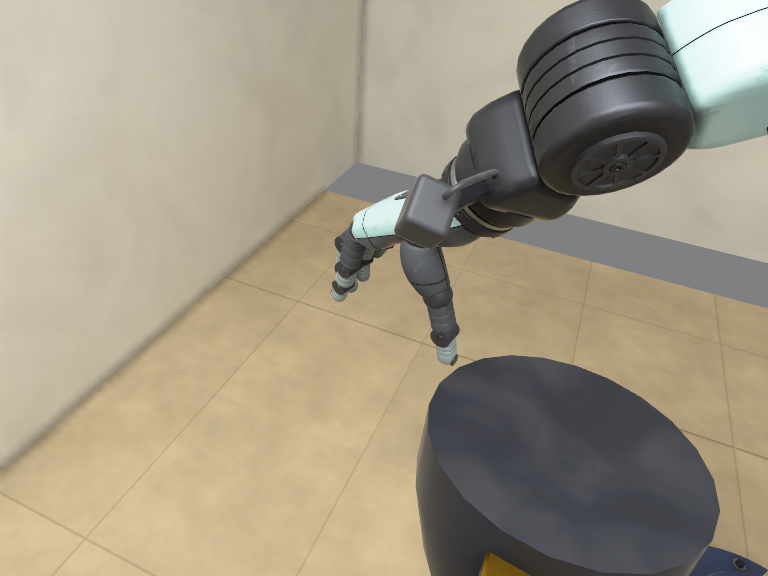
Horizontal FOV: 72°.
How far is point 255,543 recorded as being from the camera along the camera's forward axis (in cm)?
115.9

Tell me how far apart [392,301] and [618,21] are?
63.34 inches

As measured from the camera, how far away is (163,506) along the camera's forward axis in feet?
3.974

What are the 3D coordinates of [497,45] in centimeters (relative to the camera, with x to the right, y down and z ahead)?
(45.8, -97.8, 214.9)

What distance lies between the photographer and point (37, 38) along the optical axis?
1042 millimetres

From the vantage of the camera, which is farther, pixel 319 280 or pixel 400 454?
pixel 319 280

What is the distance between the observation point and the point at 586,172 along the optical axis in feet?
0.862

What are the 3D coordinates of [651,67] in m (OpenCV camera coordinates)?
(0.119, -0.098, 0.237)

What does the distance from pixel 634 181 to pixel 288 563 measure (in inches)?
43.92

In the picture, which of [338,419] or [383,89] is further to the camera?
[383,89]

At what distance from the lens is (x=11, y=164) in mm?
1066

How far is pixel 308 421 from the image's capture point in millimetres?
1423

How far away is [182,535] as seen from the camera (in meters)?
1.162

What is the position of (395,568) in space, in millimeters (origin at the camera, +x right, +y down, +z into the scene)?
(25, 598, 1137)

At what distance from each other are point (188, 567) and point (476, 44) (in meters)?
2.060

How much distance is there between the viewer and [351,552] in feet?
3.797

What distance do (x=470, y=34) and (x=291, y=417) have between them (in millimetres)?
1673

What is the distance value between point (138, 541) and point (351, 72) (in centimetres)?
196.7

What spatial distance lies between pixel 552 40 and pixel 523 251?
1954 mm

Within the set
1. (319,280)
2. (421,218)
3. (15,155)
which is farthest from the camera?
(319,280)

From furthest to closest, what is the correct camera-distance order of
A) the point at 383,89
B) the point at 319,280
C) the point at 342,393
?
the point at 383,89, the point at 319,280, the point at 342,393

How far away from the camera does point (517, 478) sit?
189 mm

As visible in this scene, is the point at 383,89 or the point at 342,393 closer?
the point at 342,393
